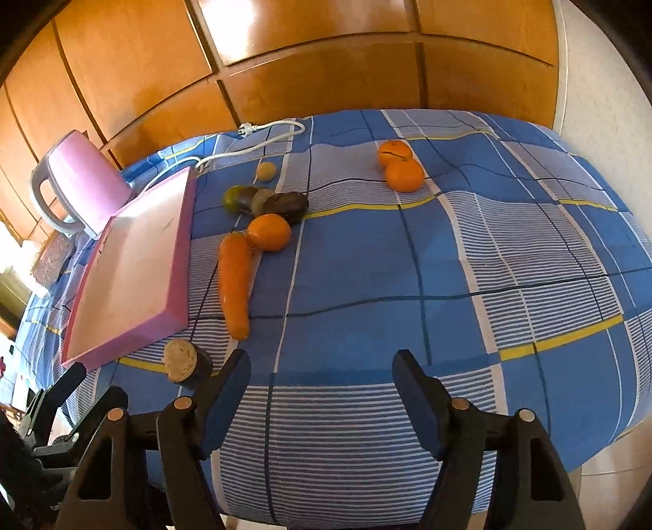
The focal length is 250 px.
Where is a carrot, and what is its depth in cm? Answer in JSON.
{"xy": [234, 281], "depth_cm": 17.9}
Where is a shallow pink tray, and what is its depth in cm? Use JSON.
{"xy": [181, 244], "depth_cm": 22.6}
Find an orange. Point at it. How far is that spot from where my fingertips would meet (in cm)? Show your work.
Where the fingertips would meet: pixel (322, 352), depth ≈ 12.9 cm
Orange: pixel (269, 232), depth ≈ 20.1 cm
Forward = object depth − fingertip depth = 20.1 − 12.9 = 7.2 cm
Right of the fingertips ≈ -4.3 cm
Down from the fingertips ≈ -7.9 cm
Distance = √(forward² + right² + down²) = √(7.2² + (-4.3)² + (-7.9)²) = 11.5 cm
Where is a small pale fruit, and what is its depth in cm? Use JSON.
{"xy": [266, 171], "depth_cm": 29.1}
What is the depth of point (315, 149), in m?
0.320
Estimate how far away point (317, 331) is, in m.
0.157
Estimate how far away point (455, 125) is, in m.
0.309
